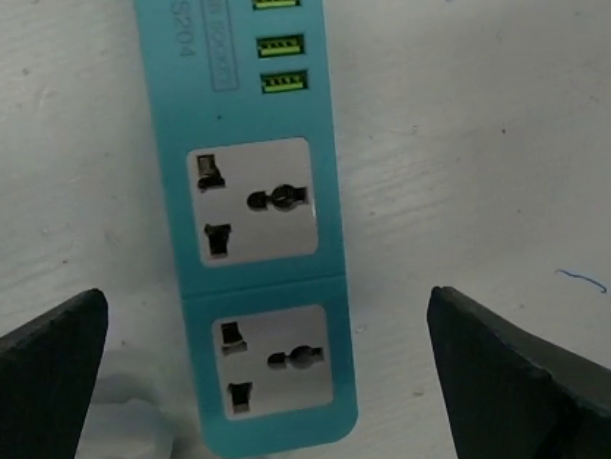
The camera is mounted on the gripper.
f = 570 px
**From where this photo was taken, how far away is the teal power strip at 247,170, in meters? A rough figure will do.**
Around 0.15 m.

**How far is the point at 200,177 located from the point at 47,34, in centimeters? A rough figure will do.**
Roughly 7 cm in a straight line.

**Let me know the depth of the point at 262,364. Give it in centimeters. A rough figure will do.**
17 cm.

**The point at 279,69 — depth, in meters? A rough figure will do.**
Around 0.15 m.

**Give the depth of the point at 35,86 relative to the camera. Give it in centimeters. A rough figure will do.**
The camera is 17 cm from the point at 35,86.

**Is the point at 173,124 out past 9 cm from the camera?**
yes

